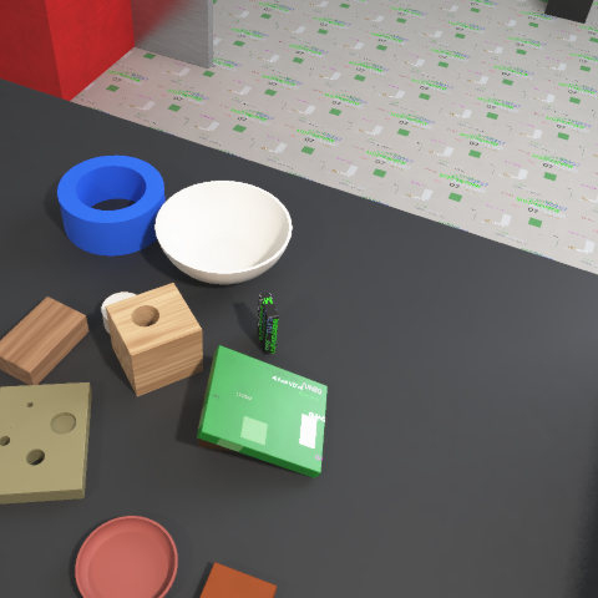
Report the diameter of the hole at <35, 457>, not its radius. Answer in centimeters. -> 1.5 cm
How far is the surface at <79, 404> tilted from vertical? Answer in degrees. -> 90°
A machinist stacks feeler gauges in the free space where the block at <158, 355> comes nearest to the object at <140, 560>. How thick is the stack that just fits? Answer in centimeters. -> 12.4 cm
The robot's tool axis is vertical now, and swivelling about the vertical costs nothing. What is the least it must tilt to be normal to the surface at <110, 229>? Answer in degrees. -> 89°
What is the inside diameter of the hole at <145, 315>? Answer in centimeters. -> 2.5 cm
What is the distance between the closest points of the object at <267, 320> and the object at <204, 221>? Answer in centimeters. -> 3.7 cm
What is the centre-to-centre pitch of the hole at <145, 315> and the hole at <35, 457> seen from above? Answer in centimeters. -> 14.5 cm
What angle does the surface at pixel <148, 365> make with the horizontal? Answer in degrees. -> 90°
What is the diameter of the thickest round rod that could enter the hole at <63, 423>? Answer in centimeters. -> 2.2 cm
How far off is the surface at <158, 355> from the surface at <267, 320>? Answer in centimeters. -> 10.5 cm
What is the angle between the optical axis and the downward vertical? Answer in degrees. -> 42°
